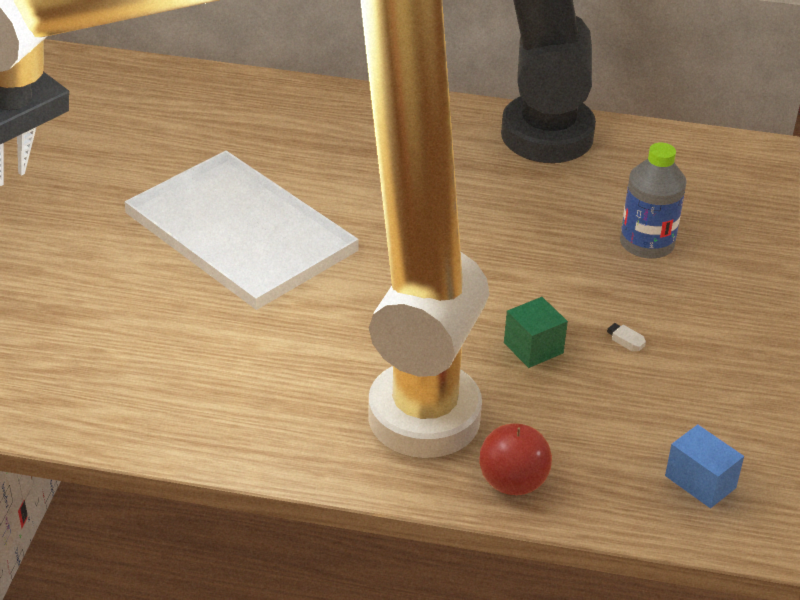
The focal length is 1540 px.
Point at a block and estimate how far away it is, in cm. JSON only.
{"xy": [704, 466], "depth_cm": 150.0}
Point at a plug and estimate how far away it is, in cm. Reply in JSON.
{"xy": [626, 337], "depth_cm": 169.3}
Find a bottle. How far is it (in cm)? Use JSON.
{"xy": [653, 204], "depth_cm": 176.5}
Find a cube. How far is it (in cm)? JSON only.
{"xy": [535, 332], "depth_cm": 164.1}
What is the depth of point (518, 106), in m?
1.990
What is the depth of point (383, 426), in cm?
155.4
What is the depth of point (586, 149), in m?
1.966
